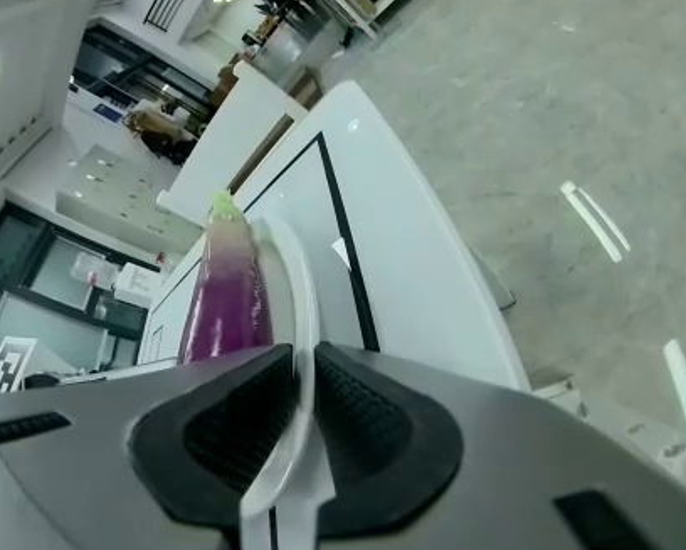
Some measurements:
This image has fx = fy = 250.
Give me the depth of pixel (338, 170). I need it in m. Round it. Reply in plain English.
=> From the viewpoint of this photo, pixel (338, 170) is 0.17 m away.
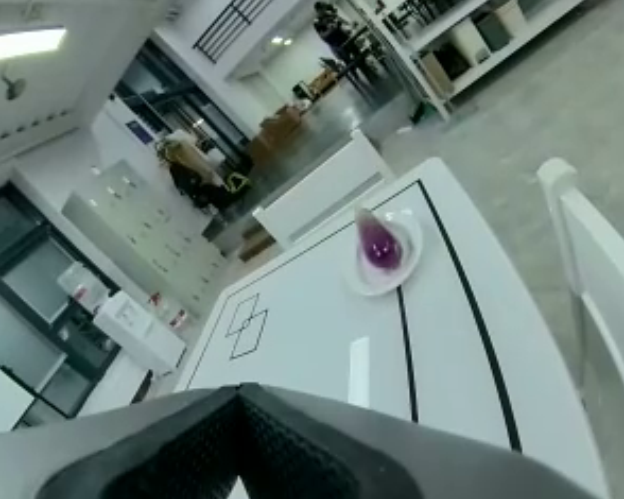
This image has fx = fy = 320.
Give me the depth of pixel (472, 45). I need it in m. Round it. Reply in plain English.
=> From the viewpoint of this photo, pixel (472, 45) is 2.18 m away.
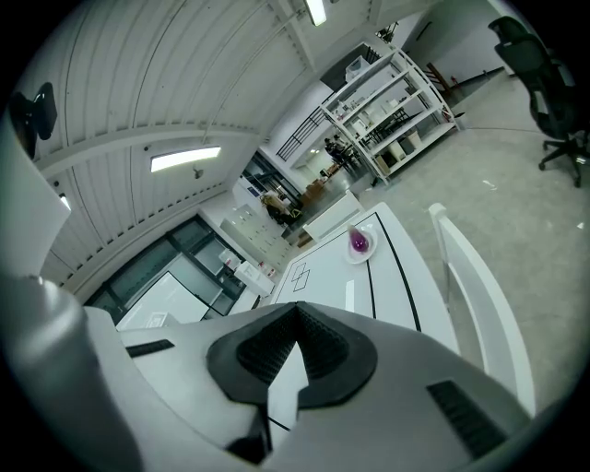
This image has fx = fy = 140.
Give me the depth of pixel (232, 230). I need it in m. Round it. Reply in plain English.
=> From the viewpoint of this photo, pixel (232, 230) is 2.80 m away.
